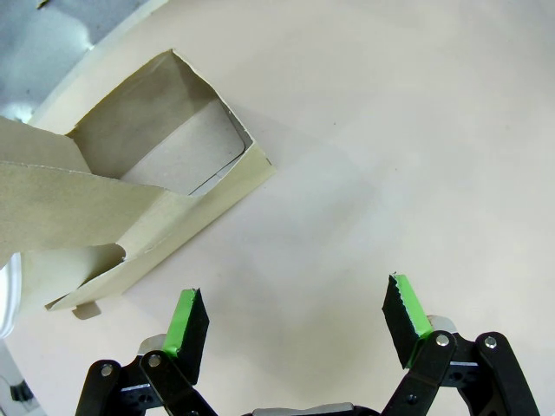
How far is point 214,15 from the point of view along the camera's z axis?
0.256 m

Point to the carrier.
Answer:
[105, 209]

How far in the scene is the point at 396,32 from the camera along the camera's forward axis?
234 mm

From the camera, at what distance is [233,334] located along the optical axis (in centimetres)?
23.9

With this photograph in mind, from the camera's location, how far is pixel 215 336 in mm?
241

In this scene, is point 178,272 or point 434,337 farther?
point 178,272

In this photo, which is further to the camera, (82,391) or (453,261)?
(453,261)

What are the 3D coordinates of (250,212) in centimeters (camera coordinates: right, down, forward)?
(-2.1, 0.0, 24.2)

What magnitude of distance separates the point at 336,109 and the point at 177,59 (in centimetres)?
12.8

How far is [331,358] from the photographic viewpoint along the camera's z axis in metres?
0.228

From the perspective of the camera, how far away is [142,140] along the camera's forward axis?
9.24 inches

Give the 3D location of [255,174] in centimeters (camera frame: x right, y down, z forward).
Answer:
(-1.5, -2.6, 21.3)

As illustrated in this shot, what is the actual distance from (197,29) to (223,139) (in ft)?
0.392

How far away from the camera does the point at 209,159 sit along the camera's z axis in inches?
9.79

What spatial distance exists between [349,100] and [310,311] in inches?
6.62

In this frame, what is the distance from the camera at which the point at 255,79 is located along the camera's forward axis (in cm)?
24.8

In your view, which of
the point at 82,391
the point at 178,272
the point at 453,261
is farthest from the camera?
the point at 178,272

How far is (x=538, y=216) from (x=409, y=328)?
8.42 inches
